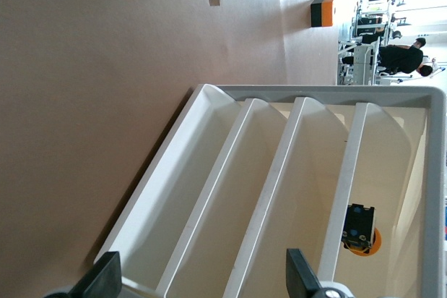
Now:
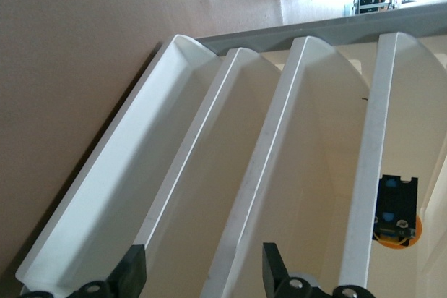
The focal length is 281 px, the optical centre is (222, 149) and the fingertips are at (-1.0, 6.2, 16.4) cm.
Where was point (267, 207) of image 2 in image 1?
[272, 222]
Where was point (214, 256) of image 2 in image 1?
[237, 254]
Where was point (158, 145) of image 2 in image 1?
[187, 169]
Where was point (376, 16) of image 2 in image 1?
[354, 90]
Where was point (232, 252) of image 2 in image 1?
[249, 252]
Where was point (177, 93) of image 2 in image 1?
[202, 128]
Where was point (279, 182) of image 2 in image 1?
[281, 204]
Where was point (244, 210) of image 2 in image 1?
[258, 224]
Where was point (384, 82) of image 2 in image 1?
[356, 140]
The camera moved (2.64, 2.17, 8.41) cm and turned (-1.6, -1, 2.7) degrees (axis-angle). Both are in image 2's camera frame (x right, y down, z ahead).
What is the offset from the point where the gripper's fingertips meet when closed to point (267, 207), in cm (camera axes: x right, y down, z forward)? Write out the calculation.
In image 1: (272, 222)
Lens distortion: small
With the camera's turn undone = (272, 222) rotated by (1.6, 1, -2.7) degrees = (280, 211)
Parallax in x = 280 − 267 = 13 px
Pixels from centre = 280 − 222 = 58 px
Depth = (focal length × move right − pixels from centre × move ahead) ÷ parallax = (281 × 2.64 − 58 × 8.41) ÷ 13 = (741.84 − 487.78) ÷ 13 = 254.06 ÷ 13 = 19.5 cm
Right of the camera = (x − centre x) × depth ÷ focal length = (267 − 222) × 19.5 ÷ 281 = 3.1 cm
Down from the camera = (y − centre y) × depth ÷ focal length = (207 − 149) × 19.5 ÷ 281 = 4.0 cm
From the fingertips = (right, down, depth) − fingertips = (3.1, 4.0, 19.5) − (-1.0, 6.2, 16.4) = (4.1, -2.2, 3.1) cm
Is that point where the fingertips would close? no
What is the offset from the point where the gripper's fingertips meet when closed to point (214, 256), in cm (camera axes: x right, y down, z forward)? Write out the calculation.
In image 1: (237, 254)
Lens distortion: small
With the camera's turn undone = (237, 254) rotated by (1.6, 1, -2.7) degrees = (246, 244)
Parallax in x = 246 − 214 = 32 px
Pixels from centre = 246 − 222 = 24 px
Depth = (focal length × move right − pixels from centre × move ahead) ÷ parallax = (281 × 2.64 − 24 × 8.41) ÷ 32 = (741.84 − 201.84) ÷ 32 = 540 ÷ 32 = 16.9 cm
Right of the camera = (x − centre x) × depth ÷ focal length = (214 − 222) × 16.9 ÷ 281 = -0.5 cm
Down from the camera = (y − centre y) × depth ÷ focal length = (256 − 149) × 16.9 ÷ 281 = 6.4 cm
From the fingertips = (right, down, depth) − fingertips = (-0.5, 6.4, 16.9) − (-1.0, 6.2, 16.4) = (0.5, 0.2, 0.5) cm
Is that point where the fingertips would close? yes
